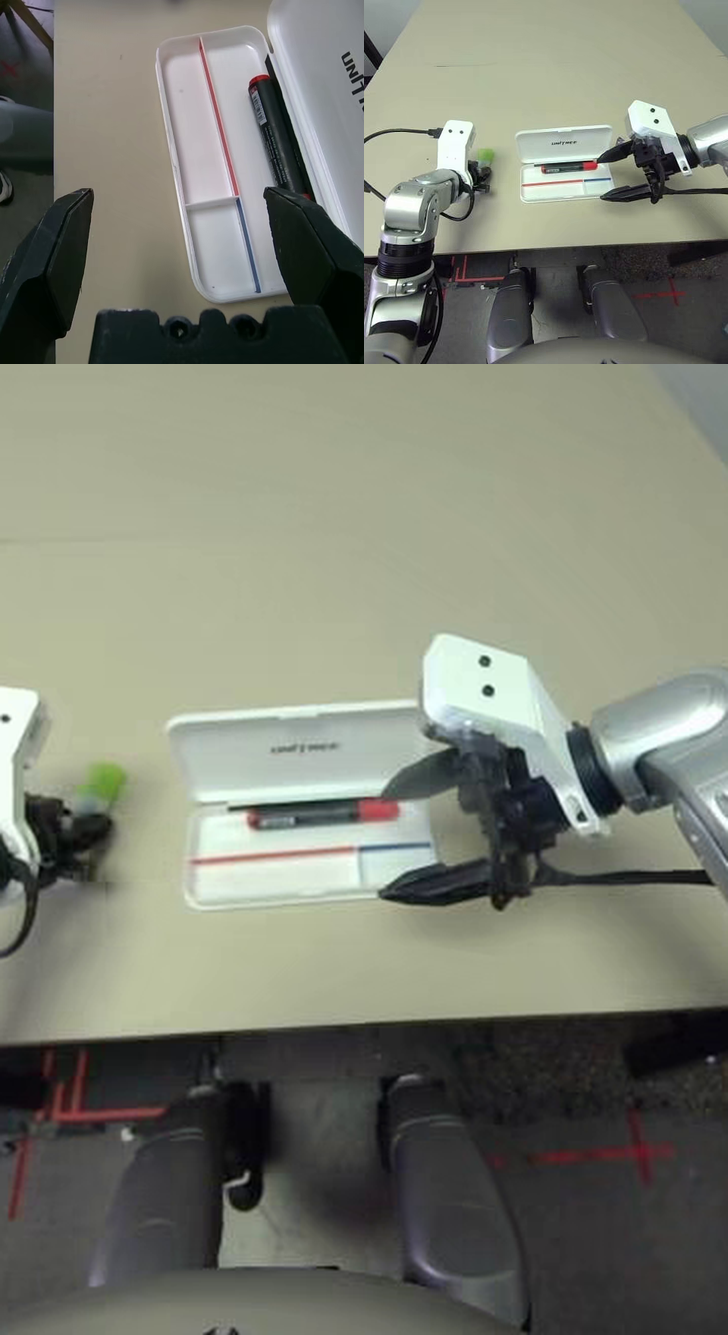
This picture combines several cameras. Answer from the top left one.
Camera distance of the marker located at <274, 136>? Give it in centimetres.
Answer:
20.7
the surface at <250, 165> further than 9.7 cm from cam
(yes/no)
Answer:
yes
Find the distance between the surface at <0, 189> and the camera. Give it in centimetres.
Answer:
97.3
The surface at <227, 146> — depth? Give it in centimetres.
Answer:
21.8
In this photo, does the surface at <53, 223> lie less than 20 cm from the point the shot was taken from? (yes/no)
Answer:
yes
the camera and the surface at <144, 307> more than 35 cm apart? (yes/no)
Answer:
no
